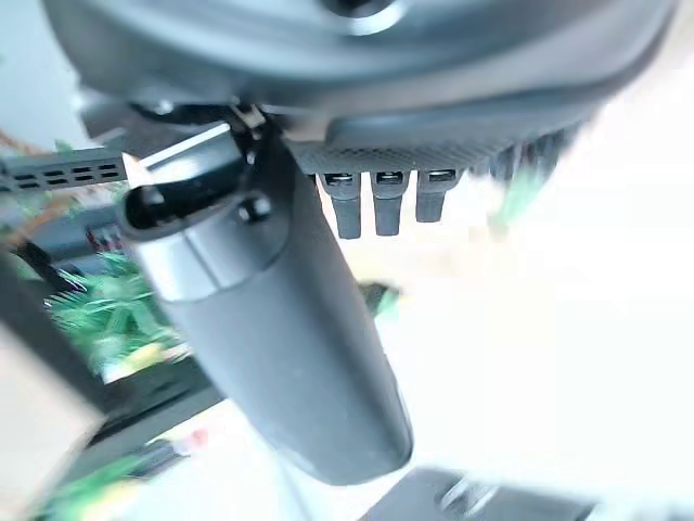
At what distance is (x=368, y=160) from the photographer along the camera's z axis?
0.08m

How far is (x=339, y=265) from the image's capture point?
7.1 cm

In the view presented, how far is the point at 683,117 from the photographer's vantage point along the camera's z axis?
6.78 inches

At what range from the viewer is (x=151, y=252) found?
0.05 m

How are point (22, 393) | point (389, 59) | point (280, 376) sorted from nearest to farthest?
point (389, 59), point (280, 376), point (22, 393)

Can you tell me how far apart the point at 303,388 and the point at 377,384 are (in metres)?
0.02

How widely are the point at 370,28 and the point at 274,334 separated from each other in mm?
51

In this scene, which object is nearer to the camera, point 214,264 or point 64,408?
point 214,264

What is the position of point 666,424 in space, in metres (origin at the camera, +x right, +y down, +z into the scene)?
(0.281, 0.134, 0.278)

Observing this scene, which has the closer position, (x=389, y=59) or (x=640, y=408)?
(x=389, y=59)

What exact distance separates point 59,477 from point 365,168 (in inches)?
10.40

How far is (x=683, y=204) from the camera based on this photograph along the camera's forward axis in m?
0.19

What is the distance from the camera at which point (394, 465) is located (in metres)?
0.10

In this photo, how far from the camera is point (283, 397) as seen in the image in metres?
0.07

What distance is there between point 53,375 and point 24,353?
0.071ft

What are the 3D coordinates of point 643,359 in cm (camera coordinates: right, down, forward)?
(23.7, 7.0, 25.5)

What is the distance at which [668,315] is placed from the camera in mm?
229

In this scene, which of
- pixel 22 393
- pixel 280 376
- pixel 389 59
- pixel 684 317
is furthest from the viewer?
pixel 684 317

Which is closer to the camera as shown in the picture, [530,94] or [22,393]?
[530,94]

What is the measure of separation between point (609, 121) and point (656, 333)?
162 mm

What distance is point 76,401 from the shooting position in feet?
0.64

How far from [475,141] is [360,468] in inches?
3.56

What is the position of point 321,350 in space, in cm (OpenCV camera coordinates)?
(-0.5, 1.6, 6.8)
